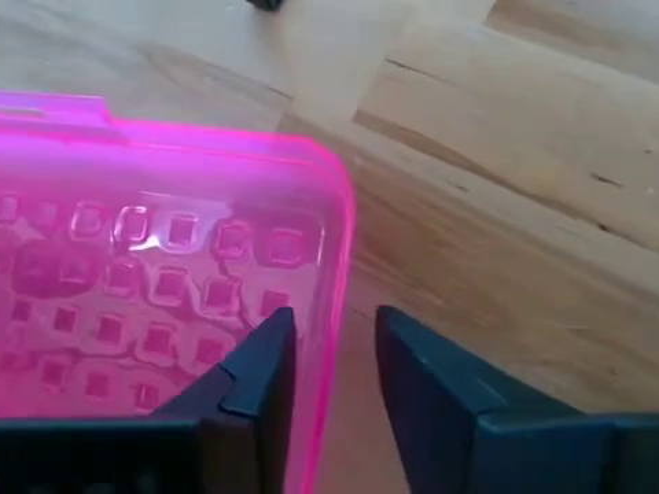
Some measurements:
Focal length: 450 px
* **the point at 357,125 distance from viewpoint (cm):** 14.6
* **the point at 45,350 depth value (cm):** 13.5
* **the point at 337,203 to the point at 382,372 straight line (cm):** 5.8
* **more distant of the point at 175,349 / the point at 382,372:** point at 175,349
